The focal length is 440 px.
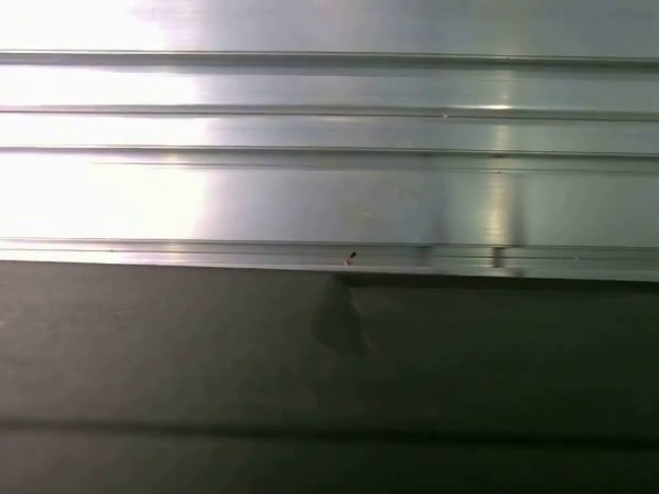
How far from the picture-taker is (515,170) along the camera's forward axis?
8.37 inches

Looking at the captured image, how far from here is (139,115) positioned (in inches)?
8.10

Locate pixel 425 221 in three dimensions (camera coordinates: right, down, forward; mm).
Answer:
(48, -13, 216)

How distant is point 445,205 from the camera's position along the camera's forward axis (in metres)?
0.215

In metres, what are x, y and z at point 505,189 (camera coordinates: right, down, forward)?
(0.086, -0.028, 0.214)

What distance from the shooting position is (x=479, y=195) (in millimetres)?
214

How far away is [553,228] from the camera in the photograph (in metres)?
0.214

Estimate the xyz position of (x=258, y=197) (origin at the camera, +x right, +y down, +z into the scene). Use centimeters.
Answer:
(-3.5, -2.4, 21.5)

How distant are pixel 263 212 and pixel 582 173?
0.513 ft

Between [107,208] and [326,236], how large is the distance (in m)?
0.109

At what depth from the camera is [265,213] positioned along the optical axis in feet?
0.709

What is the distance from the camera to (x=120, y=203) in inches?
8.51

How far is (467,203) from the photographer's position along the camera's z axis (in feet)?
0.705

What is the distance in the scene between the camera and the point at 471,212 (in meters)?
0.215

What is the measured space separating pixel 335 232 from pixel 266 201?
3.7cm
